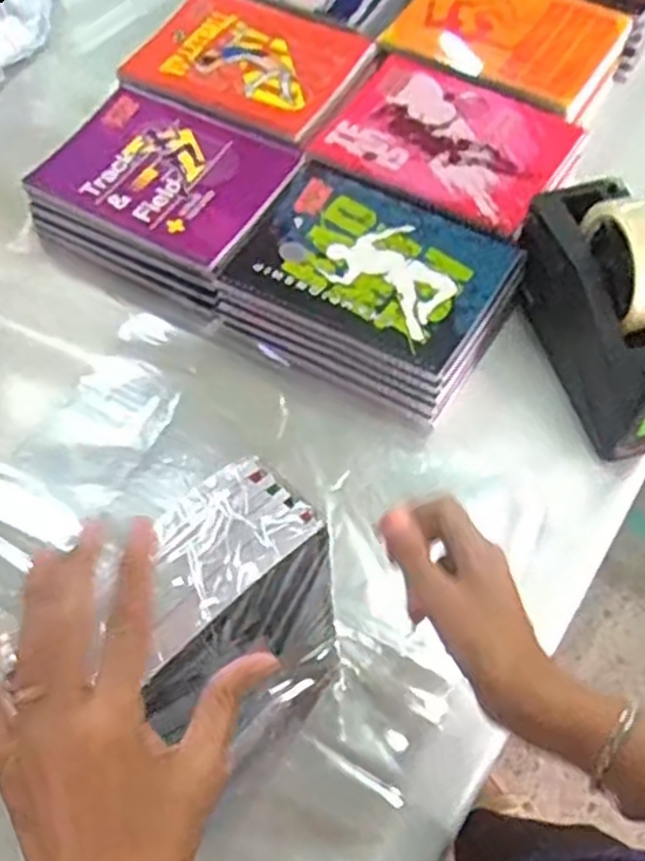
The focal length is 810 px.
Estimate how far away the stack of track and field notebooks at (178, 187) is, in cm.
71.5
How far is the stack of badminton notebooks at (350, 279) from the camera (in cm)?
67.4
